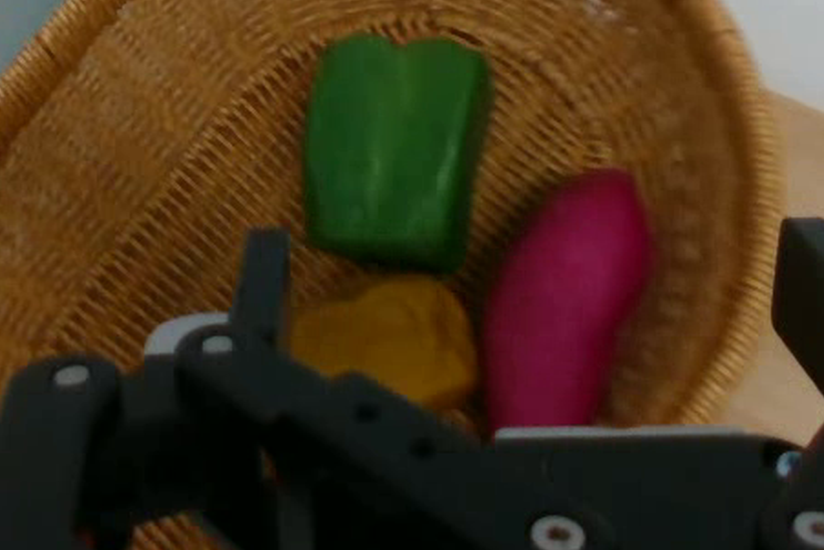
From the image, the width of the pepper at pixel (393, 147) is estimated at 6 cm.
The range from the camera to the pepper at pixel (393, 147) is 38 cm.
